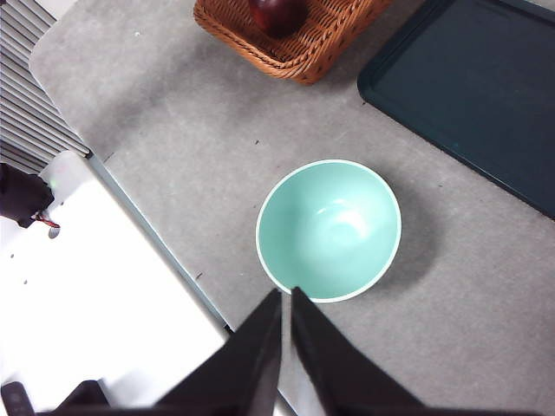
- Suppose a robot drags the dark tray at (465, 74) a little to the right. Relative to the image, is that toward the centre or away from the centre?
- away from the centre
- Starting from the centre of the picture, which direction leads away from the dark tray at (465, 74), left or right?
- left
